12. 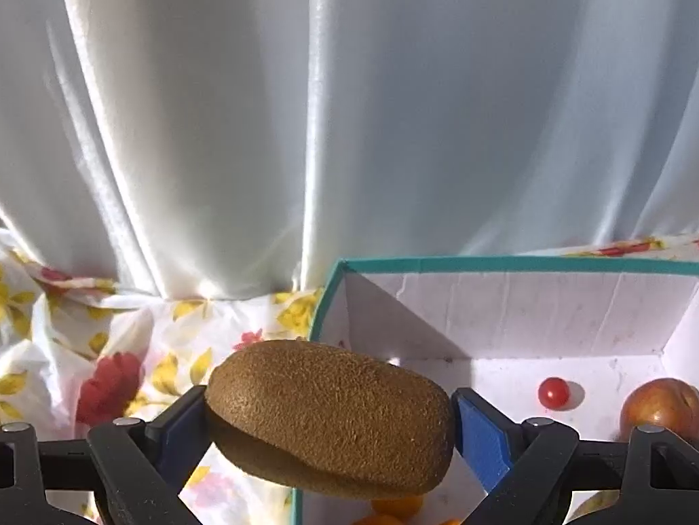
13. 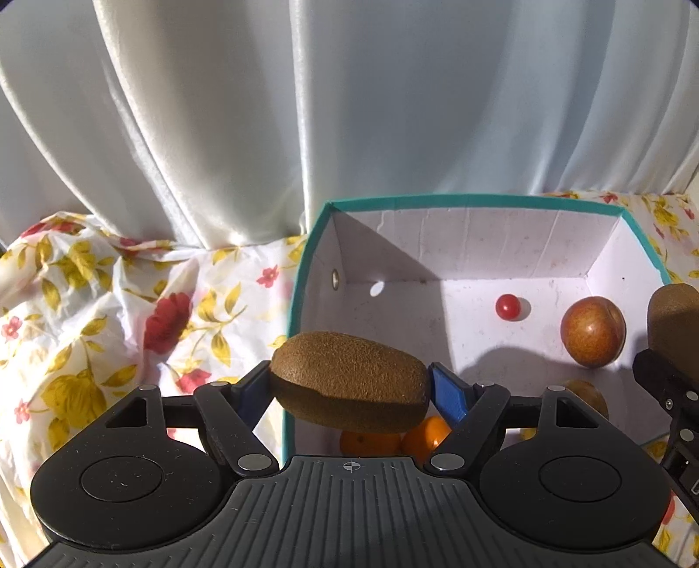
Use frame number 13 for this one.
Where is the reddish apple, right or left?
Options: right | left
right
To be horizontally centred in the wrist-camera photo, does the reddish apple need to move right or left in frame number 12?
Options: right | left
left
